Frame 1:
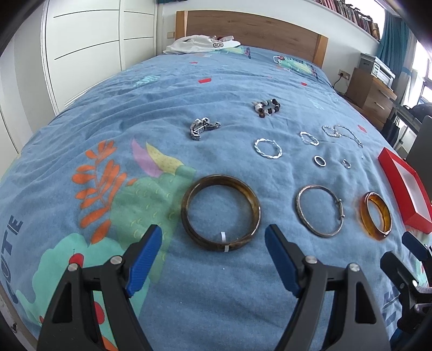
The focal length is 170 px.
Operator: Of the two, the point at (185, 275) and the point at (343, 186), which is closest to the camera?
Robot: point at (185, 275)
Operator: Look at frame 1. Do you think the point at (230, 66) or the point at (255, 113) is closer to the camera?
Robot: point at (255, 113)
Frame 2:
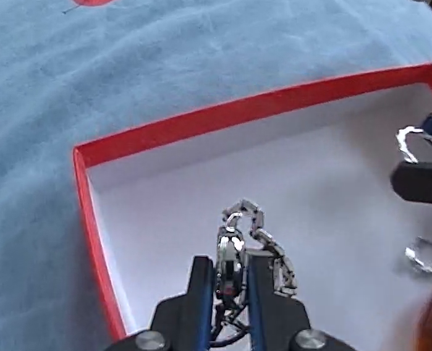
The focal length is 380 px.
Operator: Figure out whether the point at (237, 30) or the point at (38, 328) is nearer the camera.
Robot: point at (38, 328)
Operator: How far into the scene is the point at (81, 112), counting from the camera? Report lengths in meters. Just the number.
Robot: 0.202
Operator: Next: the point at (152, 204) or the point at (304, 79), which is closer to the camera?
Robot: point at (152, 204)
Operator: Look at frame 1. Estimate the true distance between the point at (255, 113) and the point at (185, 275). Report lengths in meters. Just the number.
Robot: 0.276
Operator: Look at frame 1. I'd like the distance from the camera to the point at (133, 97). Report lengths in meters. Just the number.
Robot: 0.307
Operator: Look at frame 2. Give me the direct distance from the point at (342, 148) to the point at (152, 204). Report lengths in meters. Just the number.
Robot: 0.106
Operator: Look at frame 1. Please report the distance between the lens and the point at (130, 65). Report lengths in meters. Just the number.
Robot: 1.081
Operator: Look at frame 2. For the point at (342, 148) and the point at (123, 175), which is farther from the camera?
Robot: point at (342, 148)
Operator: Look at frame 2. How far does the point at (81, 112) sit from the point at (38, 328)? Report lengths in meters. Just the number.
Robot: 0.118
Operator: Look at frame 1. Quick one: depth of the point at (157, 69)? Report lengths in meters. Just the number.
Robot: 0.531
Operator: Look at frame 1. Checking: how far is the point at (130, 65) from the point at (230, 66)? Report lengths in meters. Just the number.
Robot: 1.091
